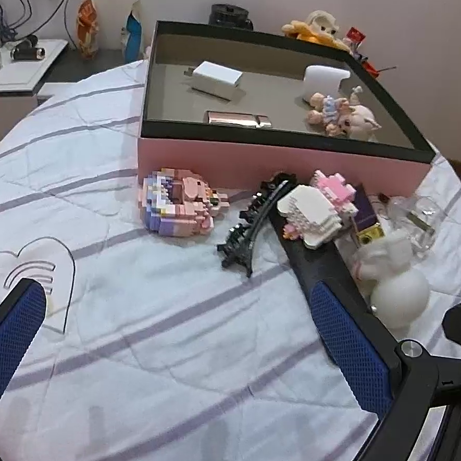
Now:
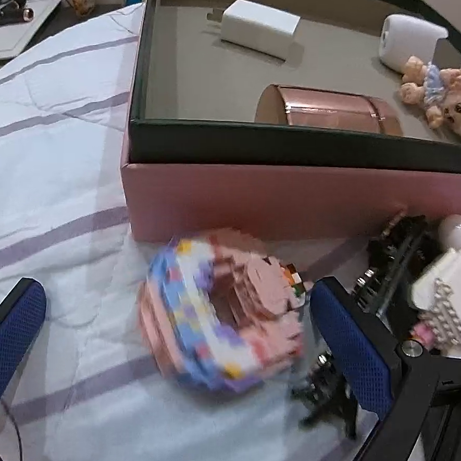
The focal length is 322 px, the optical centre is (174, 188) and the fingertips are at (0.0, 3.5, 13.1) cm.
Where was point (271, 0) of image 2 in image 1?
[229, 60]
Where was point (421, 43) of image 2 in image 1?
[327, 83]
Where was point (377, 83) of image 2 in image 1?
[294, 112]
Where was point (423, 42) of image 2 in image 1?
[329, 82]
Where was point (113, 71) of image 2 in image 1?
[127, 104]
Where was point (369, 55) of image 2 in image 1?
[294, 95]
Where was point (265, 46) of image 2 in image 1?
[218, 92]
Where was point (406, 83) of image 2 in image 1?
[311, 110]
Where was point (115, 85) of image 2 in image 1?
[129, 112]
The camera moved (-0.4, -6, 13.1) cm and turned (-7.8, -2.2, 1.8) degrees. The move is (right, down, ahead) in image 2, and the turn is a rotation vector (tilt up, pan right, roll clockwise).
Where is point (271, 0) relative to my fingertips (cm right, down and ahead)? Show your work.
Match in image 1: (229, 60)
Lens distortion: too large to triangulate
Depth by eye ≈ 25.0 cm
Right of the camera ≈ 8.9 cm
Down from the camera ≈ -17.4 cm
From the fingertips = (right, down, depth) - fingertips = (8.9, -17.4, 25.0) - (0.0, 3.5, 13.1) = (8.9, -20.9, 11.9) cm
Would closing now pinch that exact spot? no
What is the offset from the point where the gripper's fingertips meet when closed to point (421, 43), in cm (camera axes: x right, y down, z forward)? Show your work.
Match in image 1: (327, 83)
Lens distortion: too large to triangulate
Depth by eye ≈ 17.7 cm
Right of the camera ≈ 19.3 cm
Down from the camera ≈ -11.4 cm
From the fingertips = (right, down, depth) - fingertips = (19.3, -11.4, 17.7) - (0.0, 3.5, 13.1) = (19.3, -14.9, 4.6) cm
Would closing now pinch that exact spot? no
